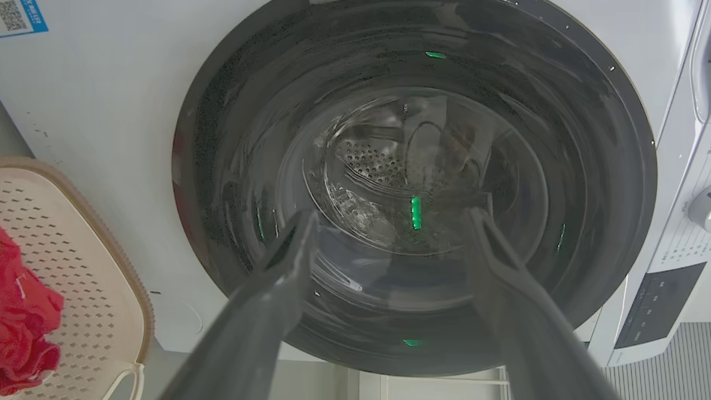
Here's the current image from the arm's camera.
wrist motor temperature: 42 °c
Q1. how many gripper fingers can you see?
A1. there are two gripper fingers.

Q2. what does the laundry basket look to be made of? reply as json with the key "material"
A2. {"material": "plastic"}

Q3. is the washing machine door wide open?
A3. no, it's shut

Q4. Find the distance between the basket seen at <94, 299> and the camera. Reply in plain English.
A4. The picture puts the basket seen at <94, 299> at a depth of 19.8 in.

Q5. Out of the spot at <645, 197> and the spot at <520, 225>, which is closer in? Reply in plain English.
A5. In the comparison between the spot at <645, 197> and the spot at <520, 225>, the closer to the camera is the spot at <645, 197>.

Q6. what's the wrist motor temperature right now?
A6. 42 °c

